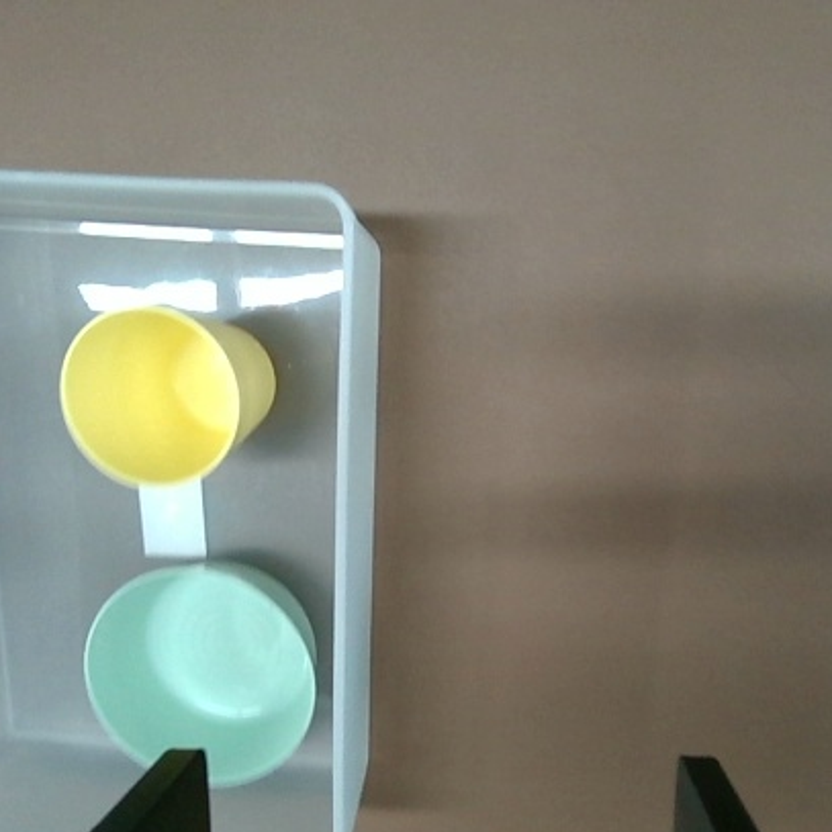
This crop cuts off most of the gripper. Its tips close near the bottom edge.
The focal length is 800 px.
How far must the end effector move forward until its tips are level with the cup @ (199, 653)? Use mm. ~279 mm
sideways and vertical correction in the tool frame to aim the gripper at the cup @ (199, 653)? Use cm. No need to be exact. left 16 cm and down 5 cm
